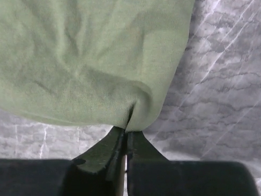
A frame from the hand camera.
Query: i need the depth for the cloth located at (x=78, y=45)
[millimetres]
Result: 142mm
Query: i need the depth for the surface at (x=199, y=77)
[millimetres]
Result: 128mm
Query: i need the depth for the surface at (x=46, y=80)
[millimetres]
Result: 154mm
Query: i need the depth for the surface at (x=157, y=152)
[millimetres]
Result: 87mm
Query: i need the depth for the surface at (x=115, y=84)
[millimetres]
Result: 139mm
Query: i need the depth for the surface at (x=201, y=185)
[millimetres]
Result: 31mm
